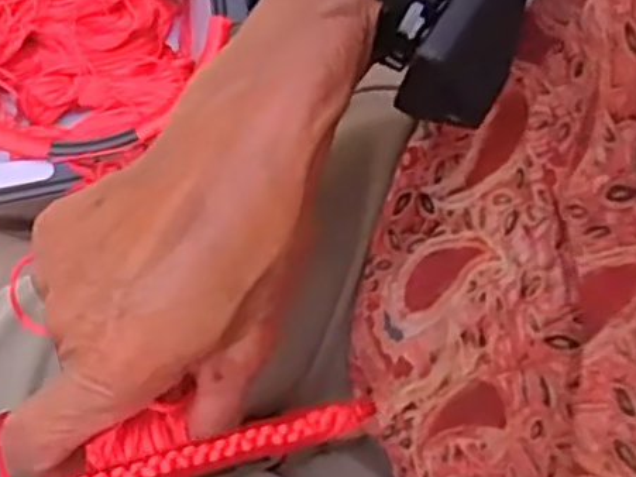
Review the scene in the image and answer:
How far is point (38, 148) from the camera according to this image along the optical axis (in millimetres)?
694

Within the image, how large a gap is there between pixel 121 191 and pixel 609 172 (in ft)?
0.532

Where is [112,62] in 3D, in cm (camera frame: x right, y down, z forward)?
(-19.3, -16.5, 78.8)

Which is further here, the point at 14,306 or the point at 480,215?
the point at 14,306

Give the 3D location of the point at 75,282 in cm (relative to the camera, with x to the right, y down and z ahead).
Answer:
(-7.4, 1.4, 26.1)

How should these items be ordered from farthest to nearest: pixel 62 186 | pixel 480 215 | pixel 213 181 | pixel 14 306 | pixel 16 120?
pixel 16 120 → pixel 62 186 → pixel 14 306 → pixel 480 215 → pixel 213 181

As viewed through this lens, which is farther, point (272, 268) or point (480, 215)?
point (480, 215)

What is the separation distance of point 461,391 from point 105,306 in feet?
0.579

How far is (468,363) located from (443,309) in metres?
0.024

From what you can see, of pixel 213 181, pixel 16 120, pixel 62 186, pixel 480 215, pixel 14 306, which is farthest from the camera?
pixel 16 120

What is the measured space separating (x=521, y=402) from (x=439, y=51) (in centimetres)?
14.5

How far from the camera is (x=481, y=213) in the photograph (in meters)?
0.373

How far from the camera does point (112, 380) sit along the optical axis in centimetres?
25.0

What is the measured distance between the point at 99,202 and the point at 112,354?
55 mm

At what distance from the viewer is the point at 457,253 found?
0.385 m

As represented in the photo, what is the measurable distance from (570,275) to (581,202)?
3.7cm

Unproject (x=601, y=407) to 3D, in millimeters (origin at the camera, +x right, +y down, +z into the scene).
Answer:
(91, 54, 301)

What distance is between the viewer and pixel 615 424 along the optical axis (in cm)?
29.8

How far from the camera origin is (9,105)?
2.606 feet

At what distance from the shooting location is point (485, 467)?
0.366m

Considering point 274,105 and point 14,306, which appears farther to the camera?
point 14,306

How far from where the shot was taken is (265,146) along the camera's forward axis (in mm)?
268

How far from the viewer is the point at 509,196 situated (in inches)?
14.41
